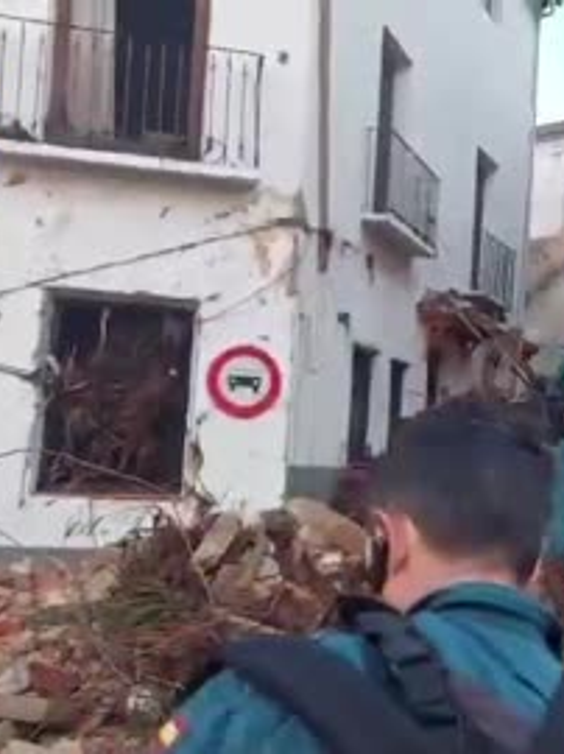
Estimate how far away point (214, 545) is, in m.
7.555
